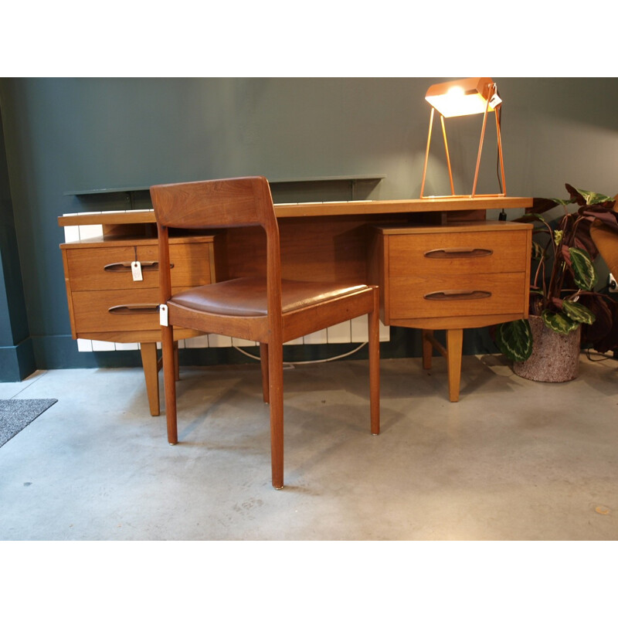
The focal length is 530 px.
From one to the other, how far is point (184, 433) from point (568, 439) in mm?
1156

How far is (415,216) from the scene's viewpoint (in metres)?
2.10

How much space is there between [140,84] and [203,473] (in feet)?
5.17

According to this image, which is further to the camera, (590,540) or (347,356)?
(347,356)

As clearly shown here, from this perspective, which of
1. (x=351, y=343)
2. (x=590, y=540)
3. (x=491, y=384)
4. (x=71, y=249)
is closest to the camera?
(x=590, y=540)

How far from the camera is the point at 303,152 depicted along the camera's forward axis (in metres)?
2.20

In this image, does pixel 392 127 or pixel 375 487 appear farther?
pixel 392 127

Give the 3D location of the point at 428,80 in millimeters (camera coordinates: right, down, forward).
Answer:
(494, -944, 2197)

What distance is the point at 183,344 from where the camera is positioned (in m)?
2.26

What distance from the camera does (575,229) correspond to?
202 centimetres

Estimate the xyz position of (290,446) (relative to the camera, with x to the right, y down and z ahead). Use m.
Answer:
(-0.05, 0.40, 1.56)

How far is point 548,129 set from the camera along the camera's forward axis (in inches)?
87.8

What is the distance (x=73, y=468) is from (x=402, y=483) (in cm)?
90

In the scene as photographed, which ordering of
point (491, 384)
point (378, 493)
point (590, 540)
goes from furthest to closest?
point (491, 384) > point (378, 493) > point (590, 540)

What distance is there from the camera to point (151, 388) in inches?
71.6

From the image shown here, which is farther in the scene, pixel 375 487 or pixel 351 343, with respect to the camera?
pixel 351 343

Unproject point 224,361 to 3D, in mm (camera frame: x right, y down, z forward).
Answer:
(-379, 237, 2379)

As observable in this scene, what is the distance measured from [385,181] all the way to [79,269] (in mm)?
1263

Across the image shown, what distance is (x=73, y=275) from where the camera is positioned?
1.66 metres

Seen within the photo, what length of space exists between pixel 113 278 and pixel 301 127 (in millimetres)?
1016

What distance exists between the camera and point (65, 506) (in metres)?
1.29

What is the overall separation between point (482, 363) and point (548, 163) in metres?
0.89

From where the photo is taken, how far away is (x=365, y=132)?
2.20 m
